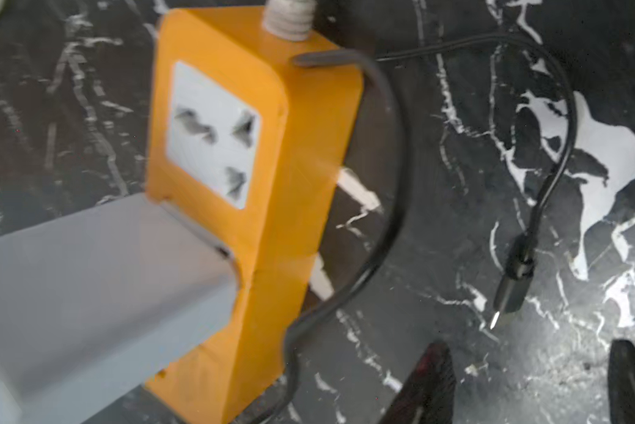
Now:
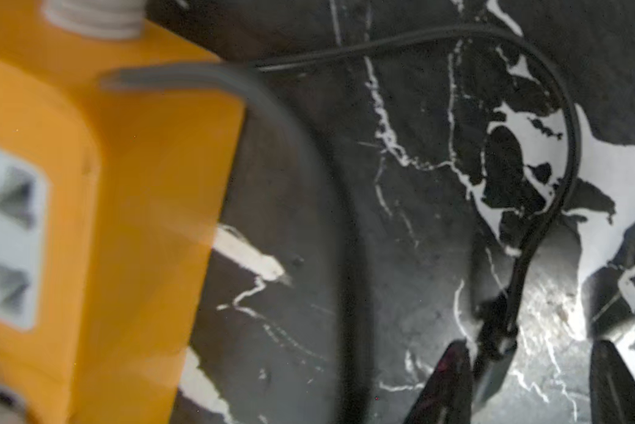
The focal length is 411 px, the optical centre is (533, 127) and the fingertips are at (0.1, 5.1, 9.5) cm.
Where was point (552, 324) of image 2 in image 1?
[561, 263]
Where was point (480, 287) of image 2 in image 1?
[509, 227]
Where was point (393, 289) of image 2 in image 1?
[449, 224]
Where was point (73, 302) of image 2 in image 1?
[264, 196]
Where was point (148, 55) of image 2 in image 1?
[313, 48]
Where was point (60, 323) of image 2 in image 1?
[257, 207]
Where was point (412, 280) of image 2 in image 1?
[462, 218]
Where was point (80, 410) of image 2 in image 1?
[260, 270]
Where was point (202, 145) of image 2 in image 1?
[337, 108]
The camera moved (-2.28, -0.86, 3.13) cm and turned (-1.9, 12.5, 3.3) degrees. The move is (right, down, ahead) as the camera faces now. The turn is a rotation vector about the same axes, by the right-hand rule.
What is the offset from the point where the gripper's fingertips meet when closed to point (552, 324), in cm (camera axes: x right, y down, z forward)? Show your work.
Same point in image 1: (561, 263)
Lens distortion: small
With the camera's turn undone = (561, 263) rotated by (1.9, -12.5, -3.3) degrees = (478, 250)
Disparity in x = 478 - 552 = -74 px
Pixels from centre = 478 - 533 = -55 px
Depth = (focal length * move right - pixels from centre * move ahead) / disparity = (411 * (-2.28) - (-55) * 3.13) / (-74) = (-937.08 - (-172.15)) / (-74) = -764.93 / (-74) = 10.3 cm
Right of the camera ~ 0.5 cm
Down from the camera ~ 4.6 cm
From the fingertips = (right, down, depth) - fingertips = (0.5, 4.6, 10.3) - (0.1, 5.1, 9.5) = (0.4, -0.5, 0.8) cm
If I closed now, would that point be between the fingertips? maybe
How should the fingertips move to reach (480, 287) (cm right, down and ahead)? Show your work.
Same point in image 1: (509, 227)
Lens distortion: small
With the camera's turn undone = (509, 227) rotated by (1.9, -12.5, -3.3) degrees = (423, 220)
Disparity in y = 220 - 287 = -67 px
Pixels from centre = 220 - 127 = 93 px
Depth = (focal length * move down - pixels from centre * move ahead) / disparity = (411 * (-0.86) - 93 * 3.13) / (-67) = (-353.46 - 291.09) / (-67) = -644.55 / (-67) = 9.6 cm
Right of the camera ~ -1.2 cm
Down from the camera ~ 3.5 cm
From the fingertips = (right, down, depth) - fingertips = (-1.2, 3.5, 9.6) - (0.1, 5.1, 9.5) = (-1.3, -1.6, 0.1) cm
If I closed now, would that point be between the fingertips? maybe
